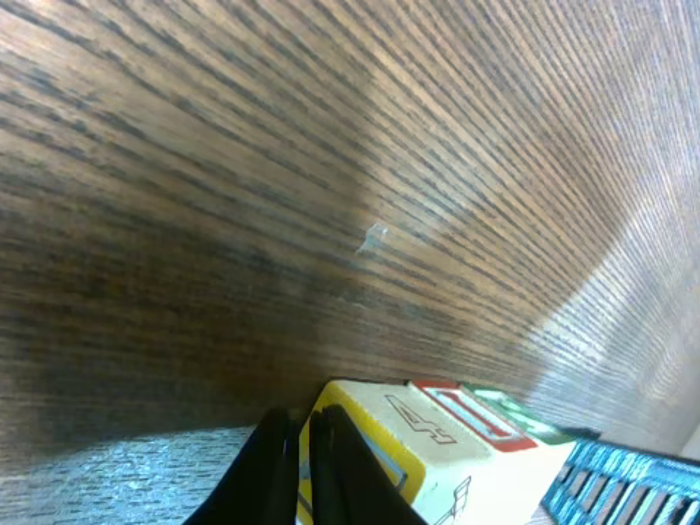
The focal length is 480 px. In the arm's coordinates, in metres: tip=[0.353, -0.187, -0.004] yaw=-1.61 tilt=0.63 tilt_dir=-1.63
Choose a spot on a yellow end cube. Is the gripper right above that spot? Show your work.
Yellow end cube: at (390, 436)
Going straight down, the gripper lands at: (279, 403)
Error right in the image ≈ 0.012 m
Error up in the image ≈ 0.000 m
Image right, in the arm's axes = (cos(yaw), sin(yaw)) = (cos(-1.61), sin(-1.61)) = (-0.039, -0.999)
Image up, in the arm's axes = (-sin(yaw), cos(yaw)) = (0.999, -0.039)
Move = error right × image right + error up × image up = 0.012 × (-0.039, -0.999) + 0.000 × (0.999, -0.039) = (0.000, -0.012) m
Target = tip + move = (0.353, -0.187) + (0.000, -0.012) = (0.353, -0.199) m
Length of the move = √(0.000² + (-0.012)²) = 0.012 m
Lined up (within 0.02 m)? 0.012 < 0.02, so yes
